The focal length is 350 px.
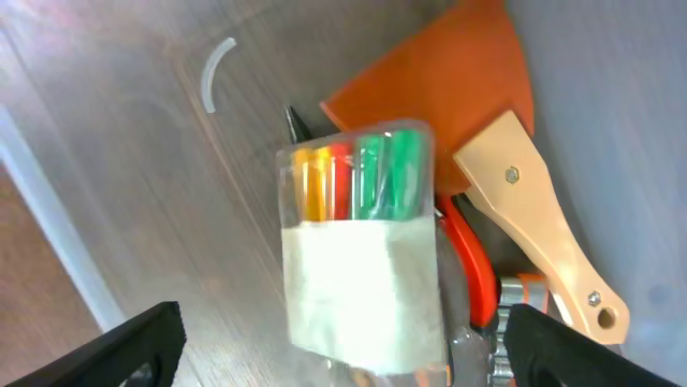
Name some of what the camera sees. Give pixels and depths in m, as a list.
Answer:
- wooden handle (535,216): 0.166 m

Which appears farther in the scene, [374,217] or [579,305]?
[579,305]

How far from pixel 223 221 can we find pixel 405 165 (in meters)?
0.12

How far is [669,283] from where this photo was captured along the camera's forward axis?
0.635 feet

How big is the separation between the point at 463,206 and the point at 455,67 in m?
0.07

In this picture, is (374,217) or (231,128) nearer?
(374,217)

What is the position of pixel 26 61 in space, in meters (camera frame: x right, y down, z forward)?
(-0.168, -0.070, 0.185)

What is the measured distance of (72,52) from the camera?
18.4cm

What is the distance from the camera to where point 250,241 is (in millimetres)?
196

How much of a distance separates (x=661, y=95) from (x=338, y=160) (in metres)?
0.18

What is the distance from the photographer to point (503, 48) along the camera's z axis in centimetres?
16.8

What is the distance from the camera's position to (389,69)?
167mm

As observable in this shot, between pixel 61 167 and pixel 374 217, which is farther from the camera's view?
pixel 61 167

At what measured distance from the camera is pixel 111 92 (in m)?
0.19

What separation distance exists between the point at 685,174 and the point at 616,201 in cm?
3.7

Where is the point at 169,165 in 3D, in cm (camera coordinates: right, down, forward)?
(-9.4, -1.5, 19.1)

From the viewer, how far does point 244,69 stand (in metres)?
0.18

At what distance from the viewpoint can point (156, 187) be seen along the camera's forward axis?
0.633ft
